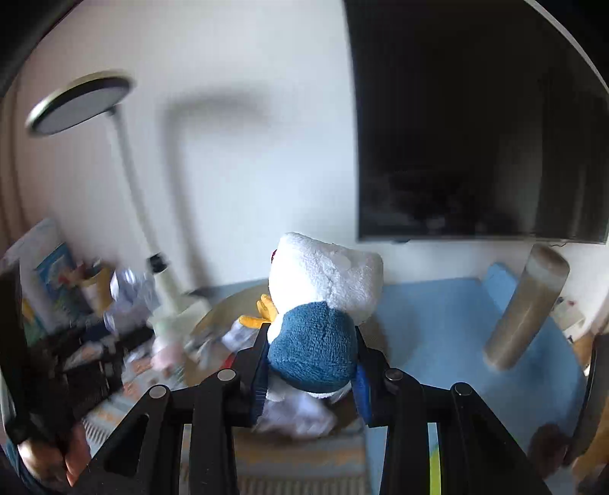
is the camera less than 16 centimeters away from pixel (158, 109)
No.
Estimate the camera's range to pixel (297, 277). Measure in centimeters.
Approx. 10.5 centimeters.
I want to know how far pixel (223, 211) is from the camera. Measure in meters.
Approx. 0.401 meters.
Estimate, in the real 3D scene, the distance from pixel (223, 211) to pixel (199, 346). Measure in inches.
Approx. 9.4 inches.
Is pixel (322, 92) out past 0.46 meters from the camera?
No.
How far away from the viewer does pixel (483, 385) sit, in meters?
Approx. 0.251 meters.
